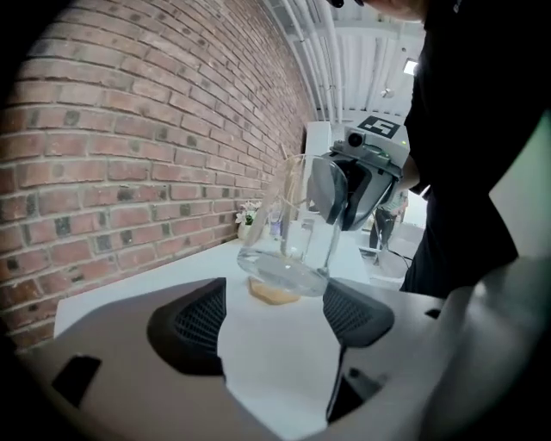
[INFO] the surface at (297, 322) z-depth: 0.22 m
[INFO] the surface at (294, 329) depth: 0.20 m
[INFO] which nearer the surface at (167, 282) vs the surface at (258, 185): The surface at (167, 282)
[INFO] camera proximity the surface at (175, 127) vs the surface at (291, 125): The surface at (175, 127)
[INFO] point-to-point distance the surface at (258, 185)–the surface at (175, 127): 0.55 m
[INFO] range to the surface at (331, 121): 2.08 m
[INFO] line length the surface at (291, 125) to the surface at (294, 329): 1.41 m
